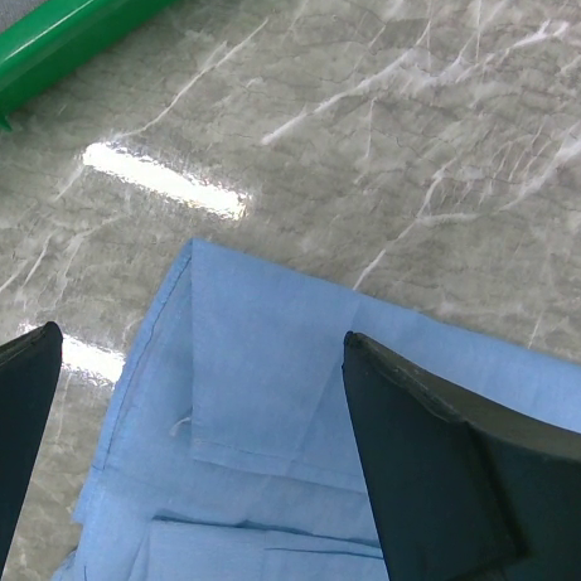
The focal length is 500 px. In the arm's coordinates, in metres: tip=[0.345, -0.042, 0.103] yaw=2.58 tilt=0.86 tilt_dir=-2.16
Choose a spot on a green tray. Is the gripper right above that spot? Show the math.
Green tray: at (8, 67)
Where the gripper would land: (203, 314)
Gap right in the picture ≈ -0.069 m
Gap up in the picture ≈ 0.093 m
Picture right, in the arm's axes = (cos(yaw), sin(yaw)) = (cos(2.58), sin(2.58)) = (-0.846, 0.533)
Picture up, in the arm's axes = (-sin(yaw), cos(yaw)) = (-0.533, -0.846)
Move = gap right × picture right + gap up × picture up = -0.069 × (-0.846, 0.533) + 0.093 × (-0.533, -0.846) = (0.009, -0.115) m
Goal = tip + move = (0.345, -0.042) + (0.009, -0.115) = (0.354, -0.157) m
Length of the move = √(0.009² + (-0.115)²) = 0.115 m
Lined up (within 0.02 m)? 0.115 ≥ 0.02, so no
